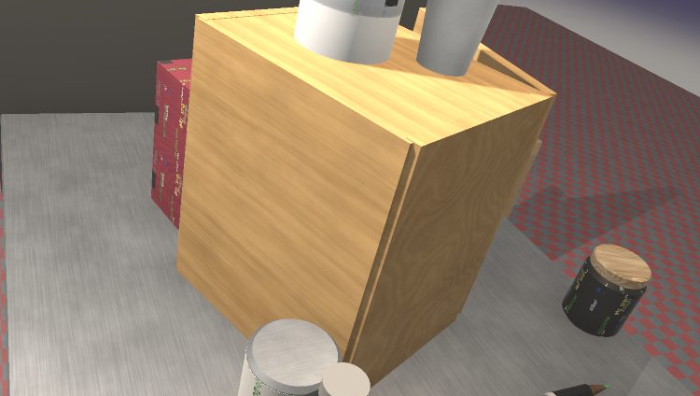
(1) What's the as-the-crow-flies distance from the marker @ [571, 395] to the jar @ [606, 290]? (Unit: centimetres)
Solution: about 14 cm
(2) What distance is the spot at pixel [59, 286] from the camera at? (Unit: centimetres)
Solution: about 59 cm
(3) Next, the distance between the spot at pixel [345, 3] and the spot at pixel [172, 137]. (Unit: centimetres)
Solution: about 30 cm
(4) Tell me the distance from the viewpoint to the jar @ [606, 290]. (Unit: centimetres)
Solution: about 67 cm
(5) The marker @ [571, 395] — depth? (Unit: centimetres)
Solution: about 60 cm
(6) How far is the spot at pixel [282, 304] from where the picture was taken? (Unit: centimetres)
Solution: about 53 cm
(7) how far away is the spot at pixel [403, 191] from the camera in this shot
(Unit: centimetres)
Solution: about 40 cm
